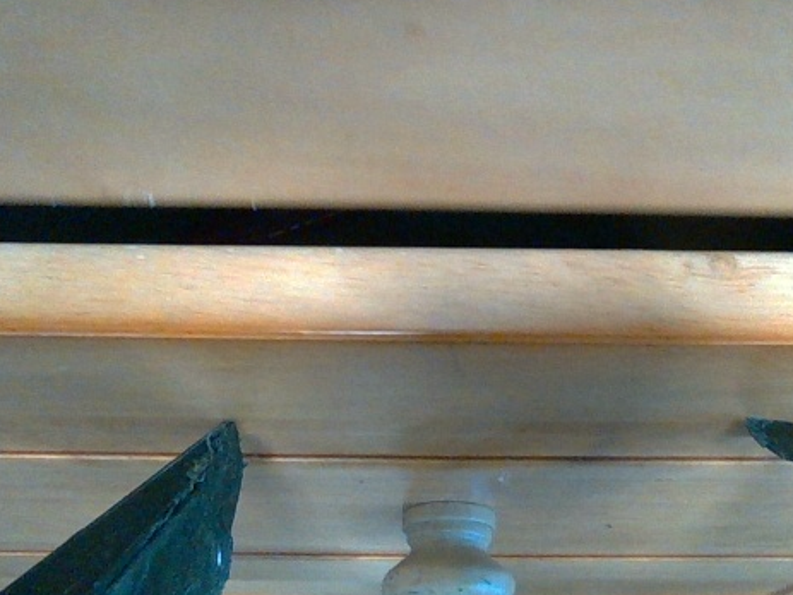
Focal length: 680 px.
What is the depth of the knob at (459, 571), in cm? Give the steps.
Physical span ≈ 1.8 cm
Opposite edges: (405, 556), (514, 587)
Apparent span = sqrt((514 - 405)^2 + (587 - 556)^2) = 113 px
Distance = focal length * physical span / apparent span = 680 * 1.8 / 113 = 10.8 cm
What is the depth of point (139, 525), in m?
0.075
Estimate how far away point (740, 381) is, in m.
0.087
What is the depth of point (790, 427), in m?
0.092
